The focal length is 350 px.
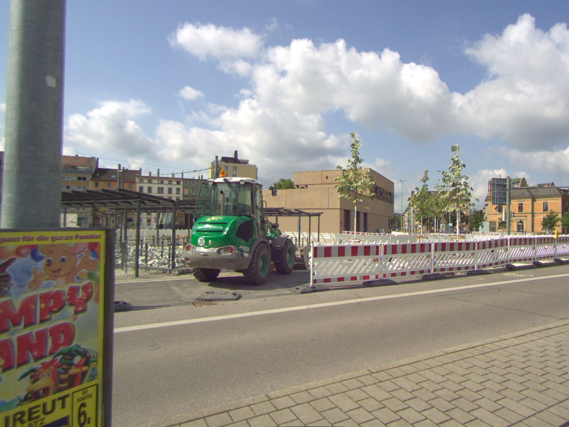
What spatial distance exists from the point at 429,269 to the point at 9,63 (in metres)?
10.7

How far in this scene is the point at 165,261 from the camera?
14062mm

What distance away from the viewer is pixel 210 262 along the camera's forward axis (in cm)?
843

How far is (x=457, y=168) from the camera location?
18461mm

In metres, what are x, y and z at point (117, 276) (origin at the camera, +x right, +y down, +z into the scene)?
(-5.06, 1.84, 11.07)

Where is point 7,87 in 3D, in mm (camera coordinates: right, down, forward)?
(-1022, -448, 1375)

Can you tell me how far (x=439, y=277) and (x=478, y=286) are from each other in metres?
1.72

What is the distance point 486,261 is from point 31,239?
20373 millimetres

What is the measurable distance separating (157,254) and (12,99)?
49.8 feet

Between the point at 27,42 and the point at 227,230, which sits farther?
the point at 227,230

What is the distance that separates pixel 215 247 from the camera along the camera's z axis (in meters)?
8.32

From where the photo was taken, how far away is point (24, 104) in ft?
4.58

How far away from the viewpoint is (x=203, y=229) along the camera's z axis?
8542 mm

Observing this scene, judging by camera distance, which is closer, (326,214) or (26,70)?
(26,70)

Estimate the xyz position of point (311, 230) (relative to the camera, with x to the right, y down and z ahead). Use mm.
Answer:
(2047, 1243, 26042)

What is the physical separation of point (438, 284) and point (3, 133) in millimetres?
8879

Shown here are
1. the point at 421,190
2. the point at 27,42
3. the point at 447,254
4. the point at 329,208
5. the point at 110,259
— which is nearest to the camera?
the point at 27,42

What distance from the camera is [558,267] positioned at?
39.3 feet

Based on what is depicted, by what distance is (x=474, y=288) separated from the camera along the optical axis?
793 cm

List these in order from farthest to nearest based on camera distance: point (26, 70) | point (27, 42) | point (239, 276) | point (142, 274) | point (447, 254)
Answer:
point (447, 254) → point (142, 274) → point (239, 276) → point (27, 42) → point (26, 70)

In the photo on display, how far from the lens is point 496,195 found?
30.9 metres

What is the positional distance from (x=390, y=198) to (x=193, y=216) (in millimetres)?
41220

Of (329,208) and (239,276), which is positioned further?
(329,208)
